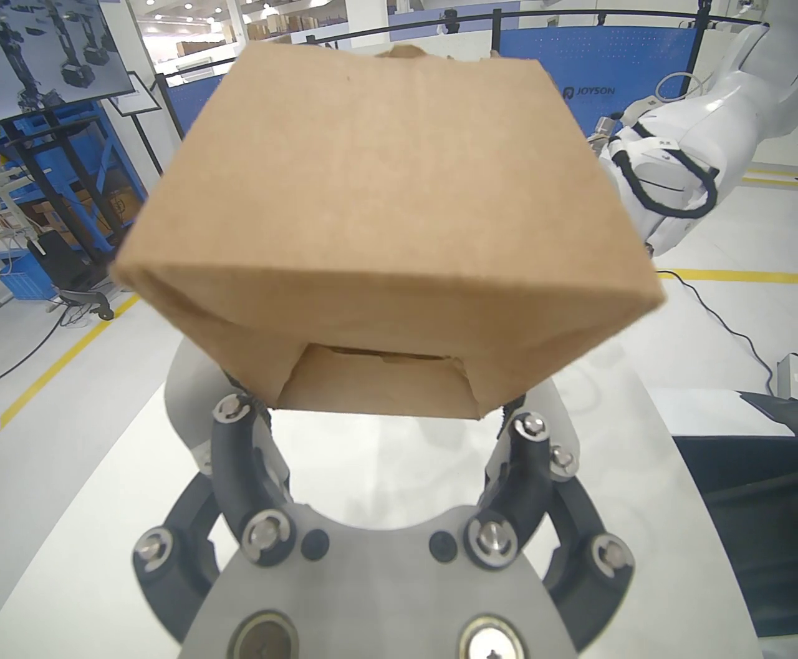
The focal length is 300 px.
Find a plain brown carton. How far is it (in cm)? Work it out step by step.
Pixel: (406, 234)
Edge pixels: (138, 219), (639, 243)
Size in pixels = √((639 − 138)² + (243 − 219)²) = 502 px
True size ≈ 7.9 cm
Distance from the camera = focal length × true size / size in pixels = 300 × 7.9 / 502 = 4.7 cm
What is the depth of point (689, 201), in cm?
19.5
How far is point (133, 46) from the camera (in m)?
2.225
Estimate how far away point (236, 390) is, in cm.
9.0
